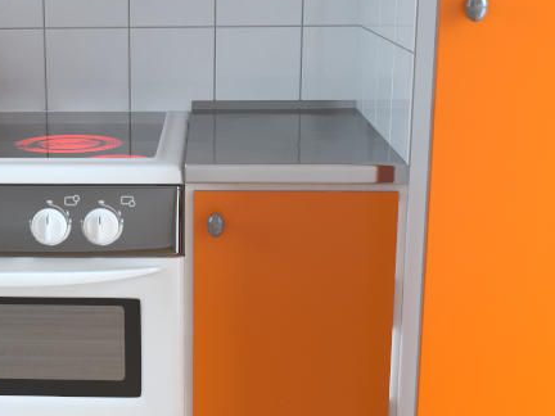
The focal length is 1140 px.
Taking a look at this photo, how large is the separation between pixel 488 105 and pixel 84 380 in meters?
0.83

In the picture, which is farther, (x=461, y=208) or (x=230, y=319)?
(x=230, y=319)

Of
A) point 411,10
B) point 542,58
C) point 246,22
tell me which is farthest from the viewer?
point 246,22

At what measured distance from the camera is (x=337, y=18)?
2.50 metres

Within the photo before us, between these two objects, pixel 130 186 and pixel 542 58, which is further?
pixel 130 186

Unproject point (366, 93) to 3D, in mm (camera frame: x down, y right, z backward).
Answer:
(-233, 178, -2377)

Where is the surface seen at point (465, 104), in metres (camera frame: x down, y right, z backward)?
(-0.14, 0.25, -1.62)

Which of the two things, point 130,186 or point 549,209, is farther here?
point 130,186

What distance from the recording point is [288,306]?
1934mm

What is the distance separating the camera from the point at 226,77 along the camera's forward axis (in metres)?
2.51

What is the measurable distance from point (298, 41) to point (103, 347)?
89cm

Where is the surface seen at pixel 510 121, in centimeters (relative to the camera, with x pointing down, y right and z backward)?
(-12, 31, -162)

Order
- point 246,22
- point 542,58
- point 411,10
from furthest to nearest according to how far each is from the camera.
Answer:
point 246,22 → point 411,10 → point 542,58

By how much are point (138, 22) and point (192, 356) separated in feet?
2.80

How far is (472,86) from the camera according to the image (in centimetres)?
161

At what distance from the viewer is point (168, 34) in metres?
2.49

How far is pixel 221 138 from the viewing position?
2.12m

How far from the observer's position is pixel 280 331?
1944 mm

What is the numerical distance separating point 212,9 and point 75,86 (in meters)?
0.34

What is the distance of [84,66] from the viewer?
98.0 inches

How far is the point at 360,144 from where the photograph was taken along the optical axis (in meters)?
2.07

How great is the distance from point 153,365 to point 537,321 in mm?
643

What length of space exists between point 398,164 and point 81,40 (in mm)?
903
